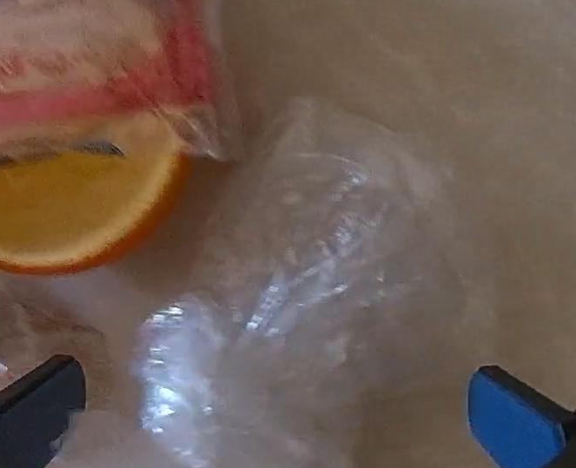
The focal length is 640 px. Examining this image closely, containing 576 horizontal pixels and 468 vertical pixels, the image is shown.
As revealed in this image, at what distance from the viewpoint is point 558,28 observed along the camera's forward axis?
20.4 centimetres

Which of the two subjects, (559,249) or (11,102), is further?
(559,249)

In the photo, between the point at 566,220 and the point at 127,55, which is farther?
the point at 566,220

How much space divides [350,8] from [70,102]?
10.3 centimetres

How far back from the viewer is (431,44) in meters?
0.208

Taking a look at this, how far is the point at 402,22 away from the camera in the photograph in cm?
21.0

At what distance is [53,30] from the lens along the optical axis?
6.13 inches

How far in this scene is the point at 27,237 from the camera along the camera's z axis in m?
0.170

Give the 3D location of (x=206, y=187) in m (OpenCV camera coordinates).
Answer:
(-0.025, -0.014, 0.200)

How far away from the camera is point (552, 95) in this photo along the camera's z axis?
0.656 feet

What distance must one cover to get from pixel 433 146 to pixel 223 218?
2.68 inches

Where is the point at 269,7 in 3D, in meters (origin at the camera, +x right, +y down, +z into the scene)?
(-0.006, -0.077, 0.216)

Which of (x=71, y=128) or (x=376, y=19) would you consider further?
(x=376, y=19)

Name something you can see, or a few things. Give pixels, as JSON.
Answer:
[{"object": "crumpled clear plastic bag", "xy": [300, 266]}, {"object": "red-printed clear wrapper", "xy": [65, 40]}]

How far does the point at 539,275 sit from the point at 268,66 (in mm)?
109

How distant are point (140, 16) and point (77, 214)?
0.182ft

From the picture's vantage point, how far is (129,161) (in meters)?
0.171

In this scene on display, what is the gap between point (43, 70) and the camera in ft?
0.509
